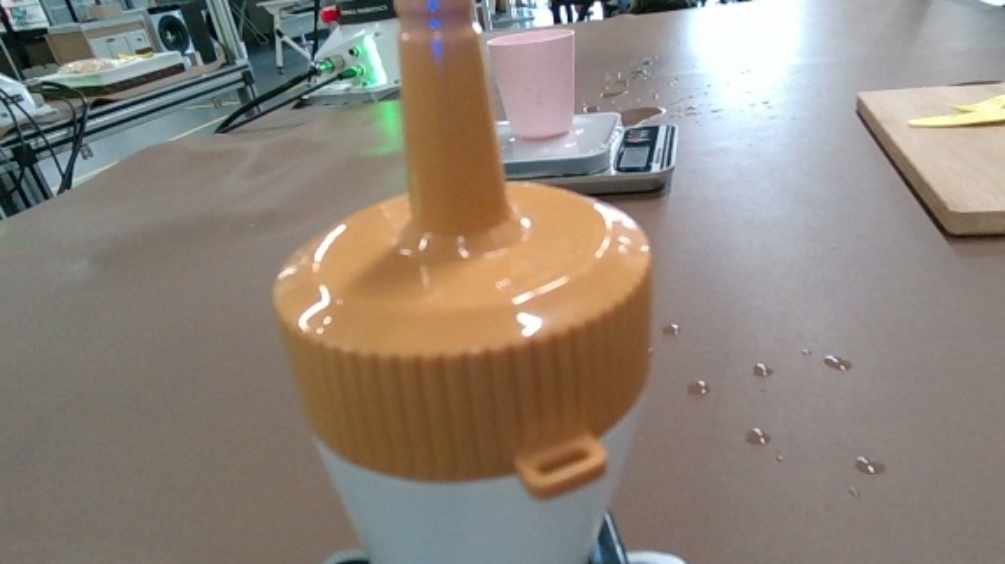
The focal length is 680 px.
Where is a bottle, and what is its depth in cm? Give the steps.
Pixel: (464, 322)
Edge pixels: (278, 312), (649, 312)
Apparent span = 649 − 278 = 371 px
True span ≈ 4.1 cm
Distance from the camera = focal length × true span ÷ apparent span = 680 × 4.1 ÷ 371 = 7.5 cm
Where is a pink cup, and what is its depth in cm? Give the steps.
Pixel: (531, 62)
Edge pixels: (530, 32), (539, 137)
Apparent span = √((539 − 530)² + (137 − 32)²) = 105 px
True span ≈ 8.8 cm
Distance from the camera = focal length × true span ÷ apparent span = 680 × 8.8 ÷ 105 = 57.0 cm
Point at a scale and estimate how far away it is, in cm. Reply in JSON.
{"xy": [605, 159], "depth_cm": 55.7}
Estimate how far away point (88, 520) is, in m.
0.287
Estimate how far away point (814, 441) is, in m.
0.275
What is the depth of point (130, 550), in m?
0.268
